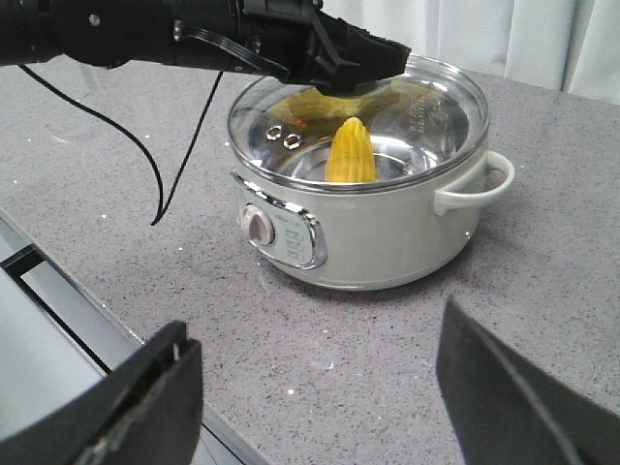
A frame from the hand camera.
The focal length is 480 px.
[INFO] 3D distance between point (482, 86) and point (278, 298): 47.9 centimetres
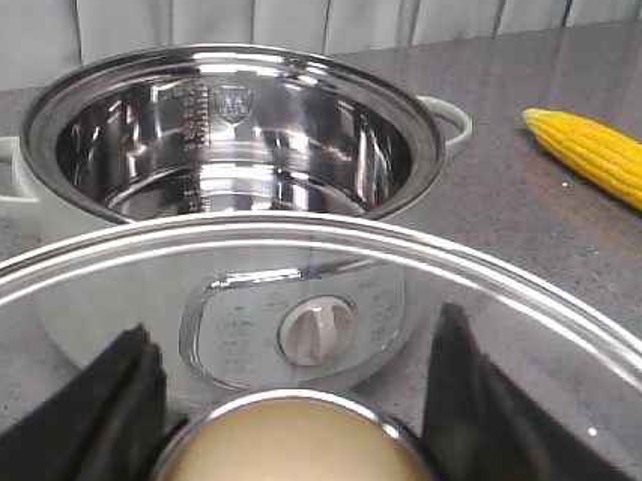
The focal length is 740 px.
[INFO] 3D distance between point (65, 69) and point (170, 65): 30.7 centimetres
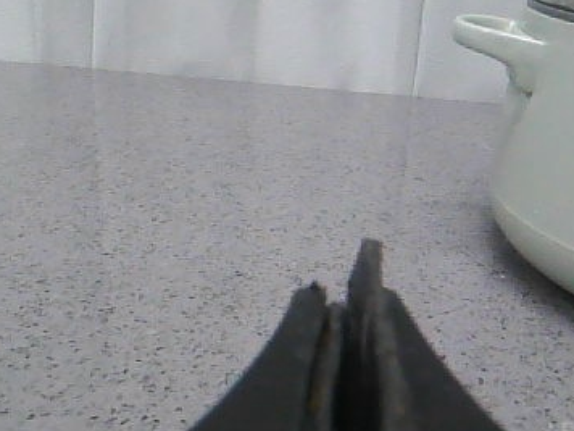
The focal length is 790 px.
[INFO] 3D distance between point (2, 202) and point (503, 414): 29.6 centimetres
